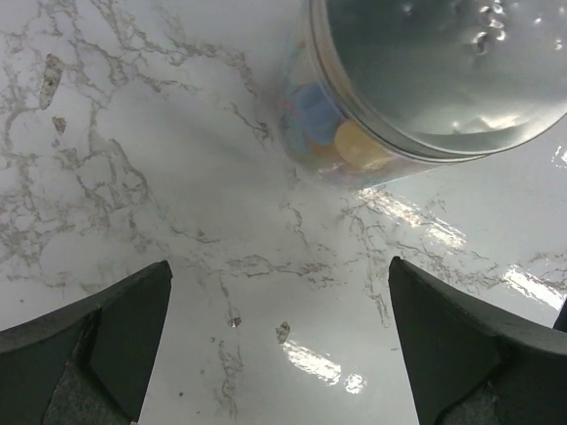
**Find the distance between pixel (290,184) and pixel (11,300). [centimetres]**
Approx. 15 cm

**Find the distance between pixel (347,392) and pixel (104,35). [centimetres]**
Approx. 22 cm

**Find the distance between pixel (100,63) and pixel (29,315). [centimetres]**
Approx. 13 cm

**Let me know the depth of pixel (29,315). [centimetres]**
Approx. 18 cm

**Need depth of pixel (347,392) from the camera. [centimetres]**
Approx. 20 cm

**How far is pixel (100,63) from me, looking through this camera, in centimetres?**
Approx. 19 cm

